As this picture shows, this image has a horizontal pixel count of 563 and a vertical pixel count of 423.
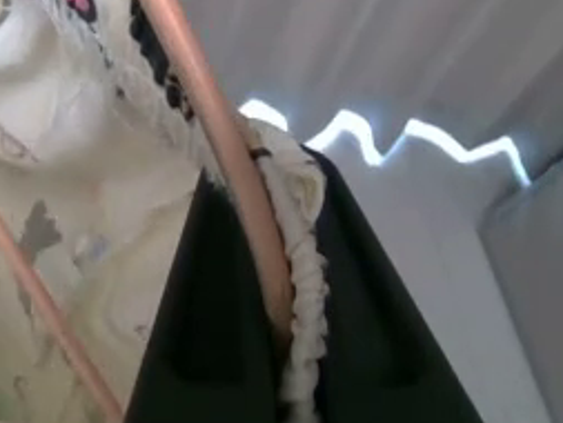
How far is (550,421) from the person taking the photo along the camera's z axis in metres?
1.376

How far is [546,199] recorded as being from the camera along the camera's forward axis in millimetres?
1432

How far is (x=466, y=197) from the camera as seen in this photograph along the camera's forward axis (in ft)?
5.206

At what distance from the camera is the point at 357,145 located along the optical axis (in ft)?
5.127

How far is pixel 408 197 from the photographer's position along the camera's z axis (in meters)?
1.544

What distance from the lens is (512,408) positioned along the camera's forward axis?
53.75 inches

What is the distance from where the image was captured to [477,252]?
1.525 meters

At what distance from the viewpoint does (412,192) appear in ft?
5.099

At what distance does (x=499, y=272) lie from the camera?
1.521 meters
